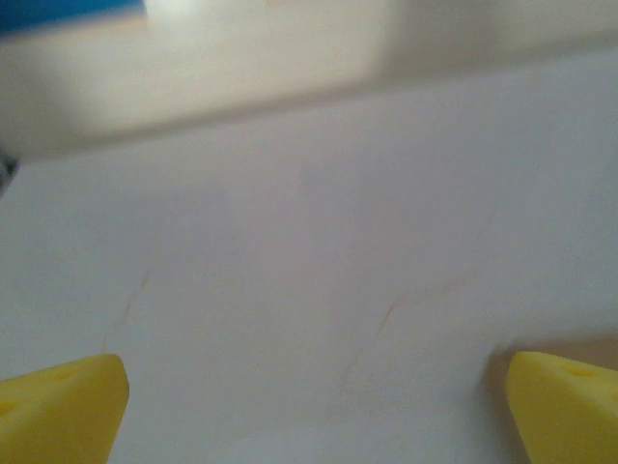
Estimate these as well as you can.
Compare the depth of the spot at (141, 53) and the spot at (448, 284). Which is farther? Answer in JSON.
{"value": "spot at (141, 53)"}
Report the point-to-point distance between the spot at (11, 249) and the spot at (282, 321). In centimetres, please. Answer in JSON.
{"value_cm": 30}
Depth comparison between the spot at (525, 149) and the spot at (282, 321): which is farther? Answer in JSON.
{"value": "spot at (525, 149)"}
What distance is the spot at (362, 187) from the camera at (centimetres)? Answer in JSON.
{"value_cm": 37}
If I drew a straight line from the spot at (362, 187) to the spot at (525, 149), how long would it be (centimetres)? Answer in JSON.
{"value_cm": 16}
Tell me the distance from the viewpoint to the spot at (11, 249). In centimetres, please. Answer in JSON.
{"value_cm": 38}
Report the depth value at the spot at (296, 181). In centimetres, please. Answer in JSON.
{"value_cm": 38}
Calculate the distance from the spot at (448, 284) to the spot at (296, 181). In centimetres, please. Answer in JSON.
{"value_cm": 18}
